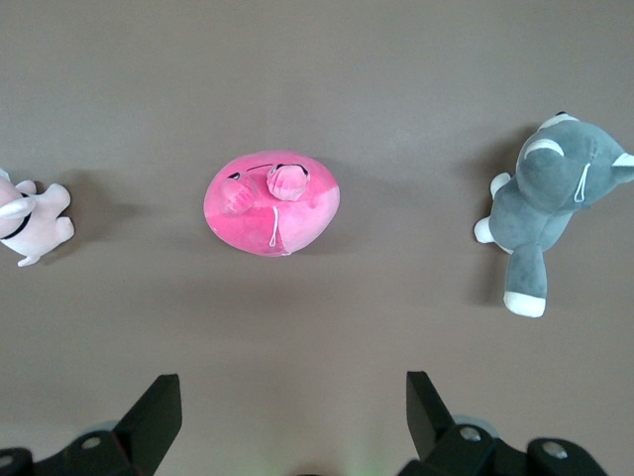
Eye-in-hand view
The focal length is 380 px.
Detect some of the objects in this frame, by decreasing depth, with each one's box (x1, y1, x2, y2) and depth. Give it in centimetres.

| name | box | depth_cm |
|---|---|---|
| light pink plush toy | [0, 169, 74, 267] | 57.1 |
| pink round plush toy | [204, 151, 340, 257] | 47.2 |
| gray plush toy | [475, 113, 634, 317] | 44.6 |

